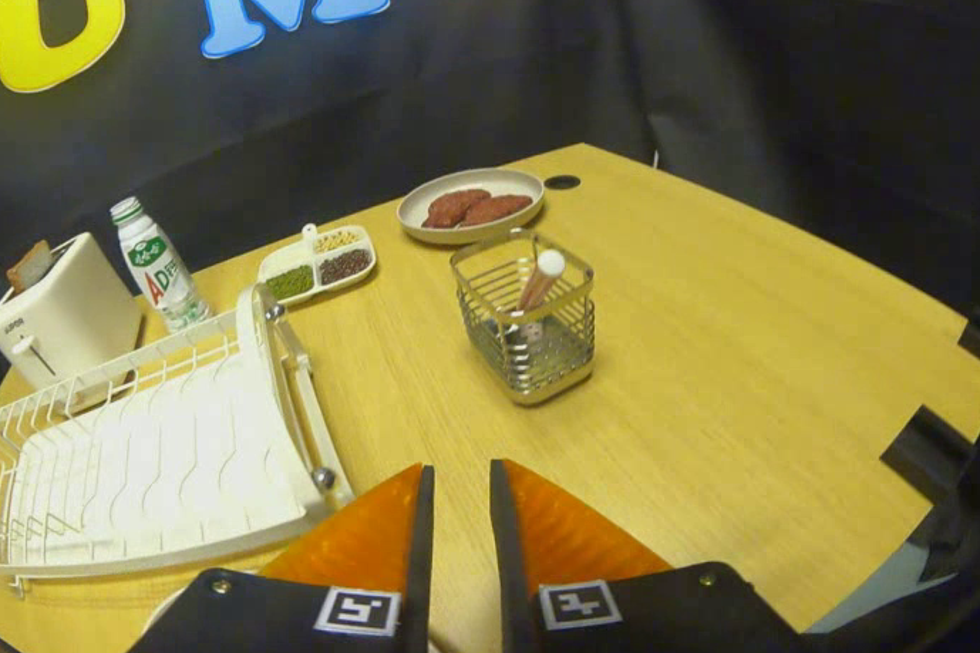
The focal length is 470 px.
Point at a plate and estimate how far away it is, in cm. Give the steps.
Location: (501, 179)
Endpoints: (401, 223), (543, 187)
Apparent size = sqrt((543 - 401)^2 + (223 - 187)^2) = 146 px
True size ≈ 19.1 cm
Distance = focal length * true size / apparent size = 470 * 19.1 / 146 = 61.5 cm
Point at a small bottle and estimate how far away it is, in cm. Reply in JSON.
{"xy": [160, 272], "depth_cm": 41.7}
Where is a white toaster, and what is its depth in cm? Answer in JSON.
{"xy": [66, 315], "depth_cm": 33.5}
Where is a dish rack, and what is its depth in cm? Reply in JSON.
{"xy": [147, 468], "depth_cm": 29.9}
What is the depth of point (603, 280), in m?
0.41
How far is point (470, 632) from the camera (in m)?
0.17
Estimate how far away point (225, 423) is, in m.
0.34
